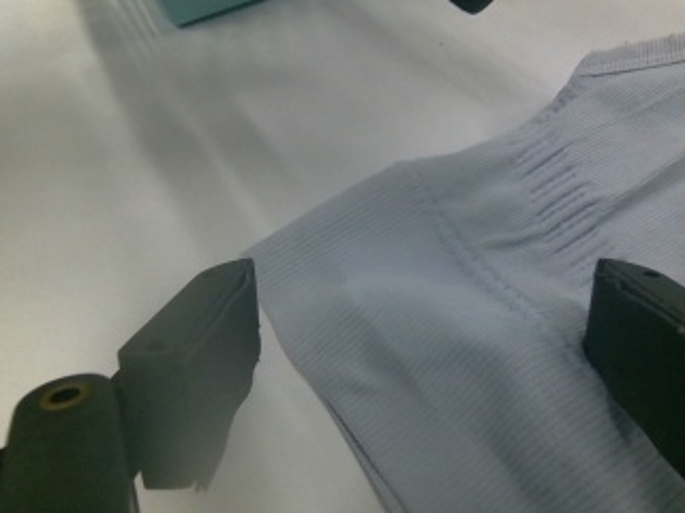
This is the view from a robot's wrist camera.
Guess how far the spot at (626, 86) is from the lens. 0.141 metres
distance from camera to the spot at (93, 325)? 0.143 metres
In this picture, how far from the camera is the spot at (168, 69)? 0.212 metres
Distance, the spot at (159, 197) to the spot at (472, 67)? 0.132 metres
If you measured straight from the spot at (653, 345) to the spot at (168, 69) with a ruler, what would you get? 0.214 metres
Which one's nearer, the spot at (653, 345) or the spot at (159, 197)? the spot at (653, 345)
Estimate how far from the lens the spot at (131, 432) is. 0.067 metres
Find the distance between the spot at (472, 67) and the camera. 0.187 metres
